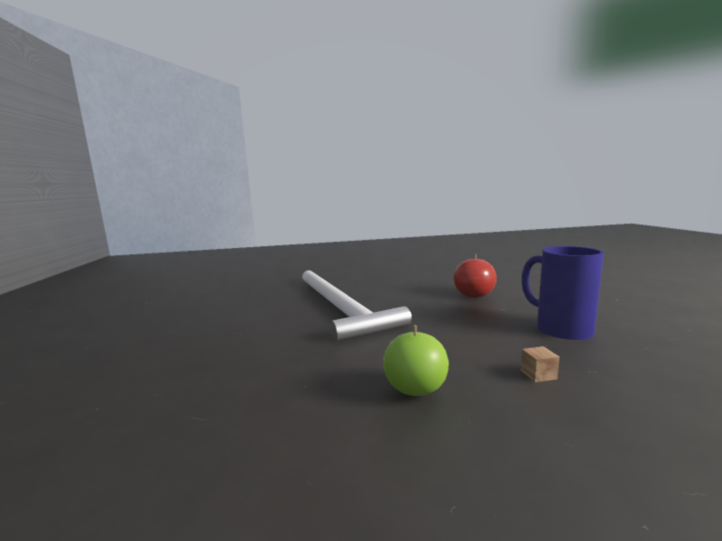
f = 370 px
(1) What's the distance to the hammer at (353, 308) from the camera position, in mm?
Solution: Around 538 millimeters.
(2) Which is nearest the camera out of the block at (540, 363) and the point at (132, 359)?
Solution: The block at (540, 363).
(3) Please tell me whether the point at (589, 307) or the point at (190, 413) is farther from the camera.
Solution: The point at (589, 307).
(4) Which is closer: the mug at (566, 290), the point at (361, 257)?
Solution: The mug at (566, 290).
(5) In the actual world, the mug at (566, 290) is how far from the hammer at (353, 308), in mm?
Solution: Around 277 millimeters.
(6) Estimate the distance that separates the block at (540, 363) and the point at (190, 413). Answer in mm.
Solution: Around 337 millimeters.
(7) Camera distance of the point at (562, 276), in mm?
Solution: Around 448 millimeters.
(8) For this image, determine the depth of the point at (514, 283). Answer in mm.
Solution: Around 708 millimeters.
